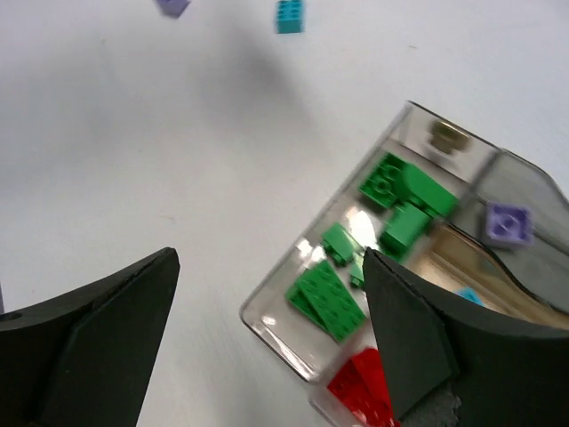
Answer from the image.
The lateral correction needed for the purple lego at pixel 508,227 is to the right.
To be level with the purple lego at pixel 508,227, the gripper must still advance 9.5 centimeters.
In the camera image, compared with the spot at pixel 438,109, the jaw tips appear lower.
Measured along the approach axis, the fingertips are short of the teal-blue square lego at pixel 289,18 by 35.6 centimeters.
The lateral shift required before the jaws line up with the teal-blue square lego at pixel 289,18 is 0.9 centimeters right.
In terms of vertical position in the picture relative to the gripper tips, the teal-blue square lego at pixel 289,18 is further up.
